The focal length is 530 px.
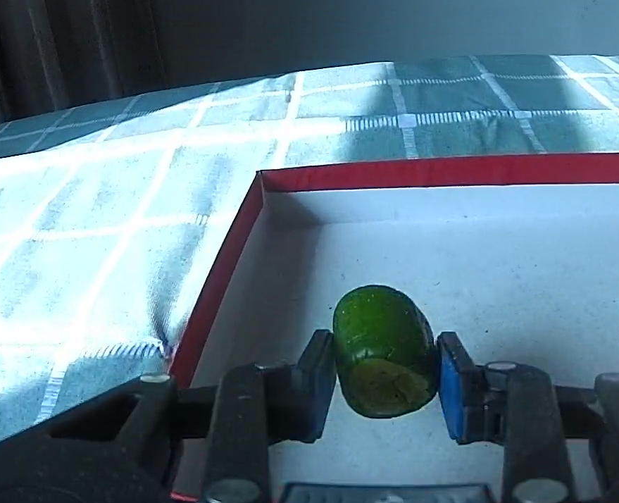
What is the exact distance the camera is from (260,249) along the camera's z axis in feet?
0.877

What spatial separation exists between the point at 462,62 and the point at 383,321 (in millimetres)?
430

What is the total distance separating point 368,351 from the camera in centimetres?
13.2

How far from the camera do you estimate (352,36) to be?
1.029 meters

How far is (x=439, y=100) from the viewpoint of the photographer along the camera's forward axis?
414 millimetres

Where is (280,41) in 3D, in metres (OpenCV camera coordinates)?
(-0.072, -0.452, 1.078)

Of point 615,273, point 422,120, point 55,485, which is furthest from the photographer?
point 422,120

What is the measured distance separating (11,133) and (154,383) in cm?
54.3

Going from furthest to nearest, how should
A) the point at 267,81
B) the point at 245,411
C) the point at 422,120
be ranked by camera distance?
the point at 267,81 → the point at 422,120 → the point at 245,411

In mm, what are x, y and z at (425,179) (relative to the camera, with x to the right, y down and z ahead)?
(60, -37, 269)

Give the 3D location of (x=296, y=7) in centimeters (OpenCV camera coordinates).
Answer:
(-4.0, -50.9, 102.3)

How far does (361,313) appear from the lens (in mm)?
143

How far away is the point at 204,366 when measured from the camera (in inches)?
7.70

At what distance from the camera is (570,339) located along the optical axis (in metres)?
0.196

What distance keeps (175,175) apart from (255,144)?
6.5 cm

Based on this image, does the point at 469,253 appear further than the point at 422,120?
No

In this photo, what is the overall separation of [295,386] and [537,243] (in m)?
0.182

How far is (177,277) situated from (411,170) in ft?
0.441

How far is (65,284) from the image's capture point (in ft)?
0.909

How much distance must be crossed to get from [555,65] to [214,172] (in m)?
0.360

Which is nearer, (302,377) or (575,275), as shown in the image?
(302,377)

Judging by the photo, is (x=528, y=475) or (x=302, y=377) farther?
(x=302, y=377)

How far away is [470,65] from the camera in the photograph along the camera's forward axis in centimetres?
47.7
